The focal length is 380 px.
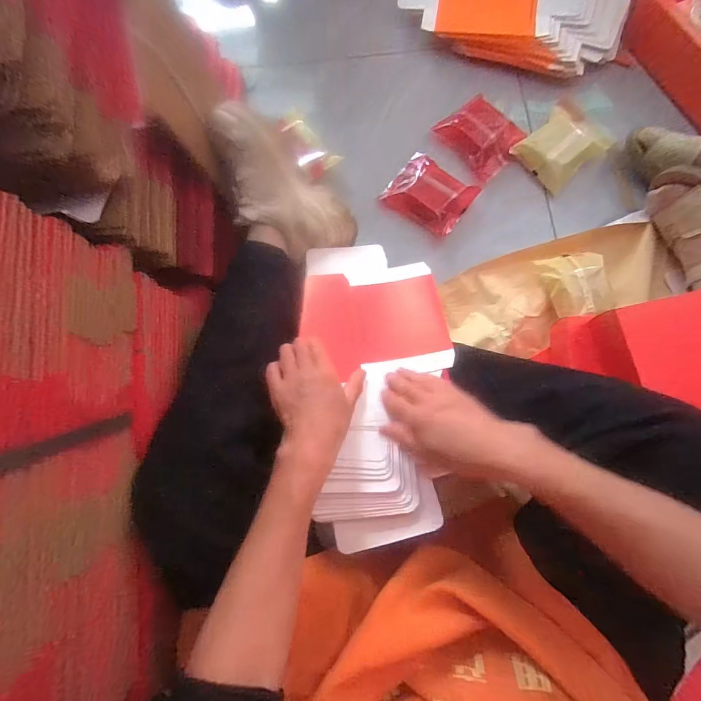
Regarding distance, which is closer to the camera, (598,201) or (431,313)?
(431,313)

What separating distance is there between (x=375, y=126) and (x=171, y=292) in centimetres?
46.5

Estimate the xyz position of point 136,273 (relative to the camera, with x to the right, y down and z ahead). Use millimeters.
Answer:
(-226, -82, 397)

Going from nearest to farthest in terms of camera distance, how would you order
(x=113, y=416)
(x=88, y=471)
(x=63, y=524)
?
(x=63, y=524)
(x=88, y=471)
(x=113, y=416)

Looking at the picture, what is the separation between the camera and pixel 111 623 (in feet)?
1.00

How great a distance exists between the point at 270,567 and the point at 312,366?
187mm

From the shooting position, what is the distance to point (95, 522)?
0.30 metres

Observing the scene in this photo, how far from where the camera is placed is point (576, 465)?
0.935 feet

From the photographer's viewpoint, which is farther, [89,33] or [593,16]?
[593,16]

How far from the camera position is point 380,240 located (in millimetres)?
618

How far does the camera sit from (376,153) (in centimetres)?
64.8

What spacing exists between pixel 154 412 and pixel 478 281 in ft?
1.52

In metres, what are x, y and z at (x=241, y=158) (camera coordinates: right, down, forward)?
(-0.146, -0.258, 0.506)

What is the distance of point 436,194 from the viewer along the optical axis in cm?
58.4

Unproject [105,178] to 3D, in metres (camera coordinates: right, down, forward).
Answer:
(-0.218, -0.153, 0.334)

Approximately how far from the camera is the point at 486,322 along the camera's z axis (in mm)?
544

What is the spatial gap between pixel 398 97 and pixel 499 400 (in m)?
0.56

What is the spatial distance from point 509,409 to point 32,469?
40.8 centimetres

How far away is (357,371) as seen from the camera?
430mm

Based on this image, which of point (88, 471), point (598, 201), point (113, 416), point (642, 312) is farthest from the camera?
point (598, 201)

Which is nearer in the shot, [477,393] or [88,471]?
[88,471]

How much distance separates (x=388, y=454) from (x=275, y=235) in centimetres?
31.7

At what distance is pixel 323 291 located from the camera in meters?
0.49
